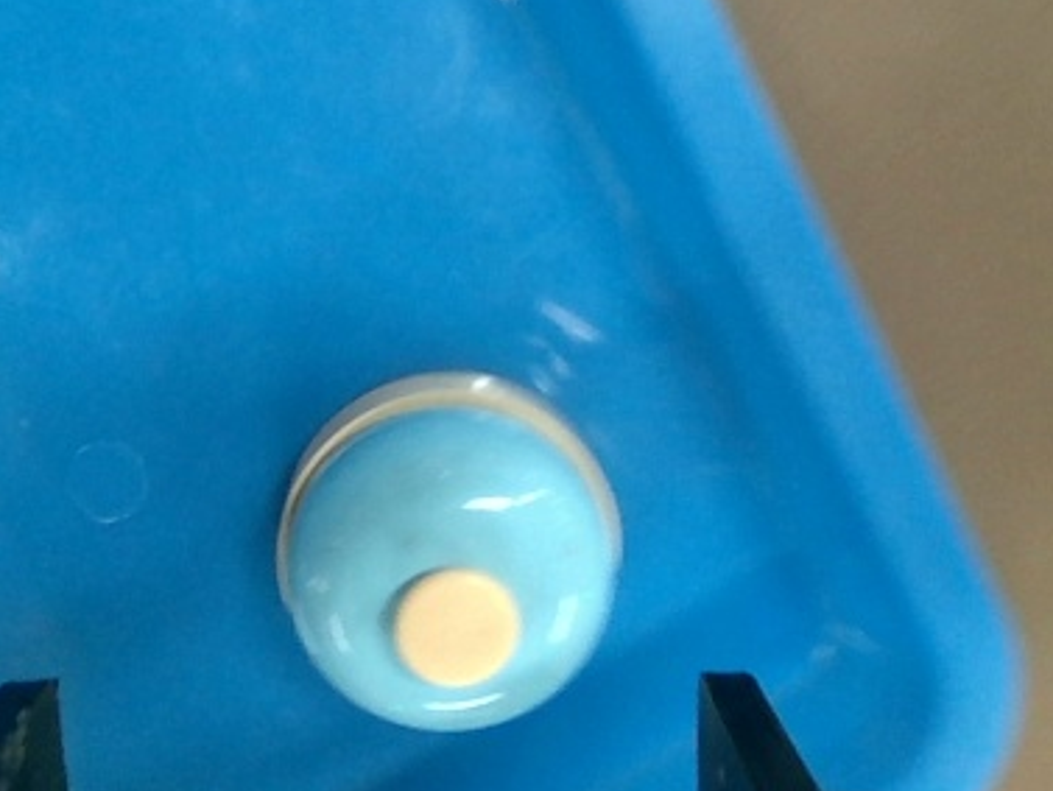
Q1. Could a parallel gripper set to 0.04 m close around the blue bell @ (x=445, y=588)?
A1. no

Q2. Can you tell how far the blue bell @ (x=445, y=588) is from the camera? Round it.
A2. about 0.18 m

